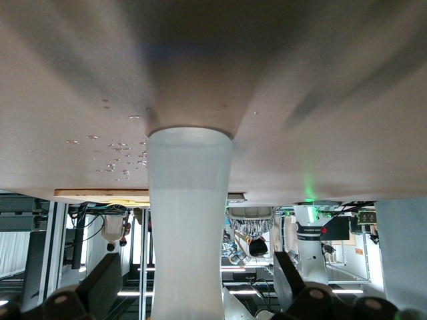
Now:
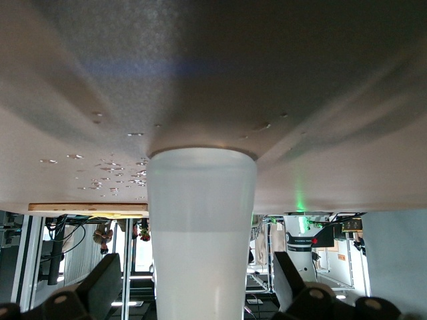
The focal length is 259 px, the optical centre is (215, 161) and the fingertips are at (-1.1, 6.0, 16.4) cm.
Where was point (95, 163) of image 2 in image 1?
[108, 143]
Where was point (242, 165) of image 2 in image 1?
[218, 140]
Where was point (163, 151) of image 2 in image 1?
[157, 130]
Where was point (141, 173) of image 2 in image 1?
[146, 153]
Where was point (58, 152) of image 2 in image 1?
[79, 133]
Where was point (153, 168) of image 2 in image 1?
[150, 144]
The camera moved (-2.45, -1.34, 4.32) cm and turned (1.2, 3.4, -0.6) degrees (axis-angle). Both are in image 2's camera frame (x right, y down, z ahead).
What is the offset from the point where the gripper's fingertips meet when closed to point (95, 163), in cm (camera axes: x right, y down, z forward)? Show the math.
Same point in image 1: (108, 143)
Lens distortion: small
Corrected for the turn = (108, 143) rotated by (-1.2, -3.4, 0.6) degrees = (90, 147)
Disparity in y = 147 - 163 = -16 px
Pixels from centre = 147 - 161 = -14 px
Depth = (focal length * move down - pixels from centre * move ahead) / disparity = (259 * (-1.34) - (-14) * 4.32) / (-16) = (-347.06 - (-60.48)) / (-16) = -286.58 / (-16) = 17.9 cm
Right of the camera = (x - centre x) * depth / focal length = (95 - 215) * 17.9 / 259 = -8.3 cm
Down from the camera = (y - centre y) * depth / focal length = (163 - 161) * 17.9 / 259 = 0.1 cm
Offset = (right, down, depth) - fingertips = (-8.3, 0.1, 17.9) - (-1.1, 6.0, 16.4) = (-7.2, -5.9, 1.5) cm
Is that point where the fingertips would close? no
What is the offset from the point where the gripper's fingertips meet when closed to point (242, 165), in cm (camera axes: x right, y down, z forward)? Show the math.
Same point in image 1: (218, 140)
Lens distortion: small
Corrected for the turn = (218, 140) rotated by (-1.2, -3.4, 0.6) degrees = (203, 145)
Disparity in x = 203 - 242 = -39 px
Pixels from centre = 203 - 215 = -12 px
Depth = (focal length * move right - pixels from centre * move ahead) / disparity = (259 * (-2.45) - (-12) * 4.32) / (-39) = (-634.55 - (-51.84)) / (-39) = -582.71 / (-39) = 14.9 cm
Right of the camera = (x - centre x) * depth / focal length = (242 - 215) * 14.9 / 259 = 1.6 cm
Down from the camera = (y - centre y) * depth / focal length = (165 - 161) * 14.9 / 259 = 0.2 cm
Offset = (right, down, depth) - fingertips = (1.6, 0.2, 14.9) - (-1.1, 6.0, 16.4) = (2.7, -5.8, -1.5) cm
Is that point where the fingertips would close? no
